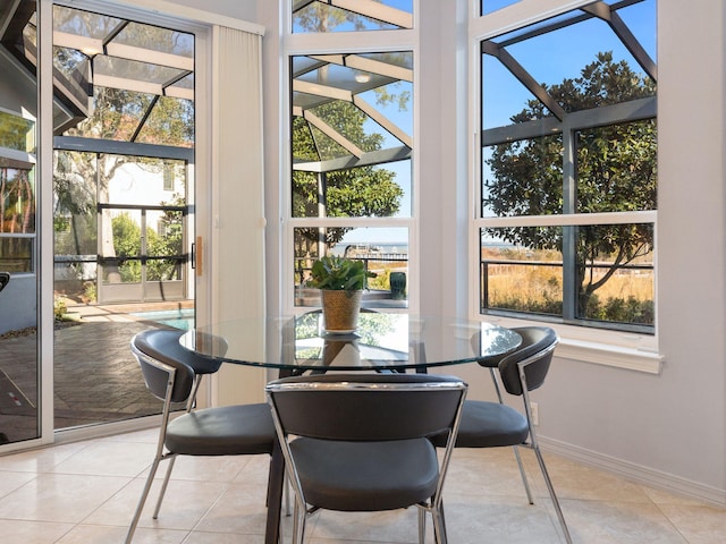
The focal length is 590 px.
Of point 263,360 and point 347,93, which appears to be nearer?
point 263,360

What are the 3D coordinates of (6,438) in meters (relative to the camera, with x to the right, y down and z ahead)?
(-1.98, 0.92, 3.29)

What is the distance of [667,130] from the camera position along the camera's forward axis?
108 inches

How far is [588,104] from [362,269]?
5.51 feet

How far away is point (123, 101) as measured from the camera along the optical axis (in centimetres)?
362

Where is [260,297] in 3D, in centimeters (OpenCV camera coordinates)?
(-68, 17, 390)

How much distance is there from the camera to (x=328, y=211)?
13.1ft

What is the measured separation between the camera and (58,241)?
345 centimetres

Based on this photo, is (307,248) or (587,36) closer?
(587,36)

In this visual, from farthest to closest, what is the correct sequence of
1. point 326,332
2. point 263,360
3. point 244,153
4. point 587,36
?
point 244,153 > point 587,36 > point 326,332 > point 263,360

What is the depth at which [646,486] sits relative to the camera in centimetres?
282

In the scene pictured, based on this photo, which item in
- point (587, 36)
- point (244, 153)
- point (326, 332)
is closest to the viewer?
point (326, 332)

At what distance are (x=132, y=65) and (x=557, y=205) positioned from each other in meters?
2.71

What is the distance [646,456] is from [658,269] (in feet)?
2.97

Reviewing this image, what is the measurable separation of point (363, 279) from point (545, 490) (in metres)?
1.36

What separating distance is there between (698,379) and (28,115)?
3.72 meters

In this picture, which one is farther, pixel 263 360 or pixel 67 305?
pixel 67 305

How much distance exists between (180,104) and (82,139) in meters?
0.67

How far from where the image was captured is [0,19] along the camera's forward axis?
326 cm

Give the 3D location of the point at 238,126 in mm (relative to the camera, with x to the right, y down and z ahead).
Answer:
(-803, -943, 3820)

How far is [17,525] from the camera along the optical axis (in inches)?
95.3

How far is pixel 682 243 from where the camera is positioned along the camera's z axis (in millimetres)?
2693

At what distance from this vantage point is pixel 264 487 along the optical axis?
282cm
